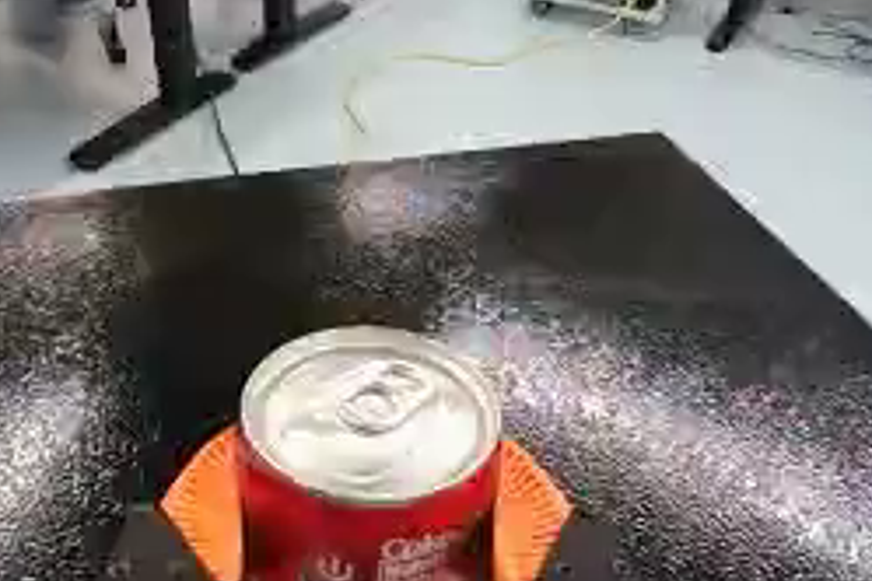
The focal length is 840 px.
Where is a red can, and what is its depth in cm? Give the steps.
Pixel: (372, 425)
Endpoints: (246, 551), (485, 551)
Span in pixels = 485 - 246 = 239 px
Actual span: about 3.9 cm
Depth = focal length * actual span / span in pixels = 840 * 3.9 / 239 = 13.7 cm
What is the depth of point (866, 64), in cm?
269.6
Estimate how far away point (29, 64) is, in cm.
240.8
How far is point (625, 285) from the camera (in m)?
0.405
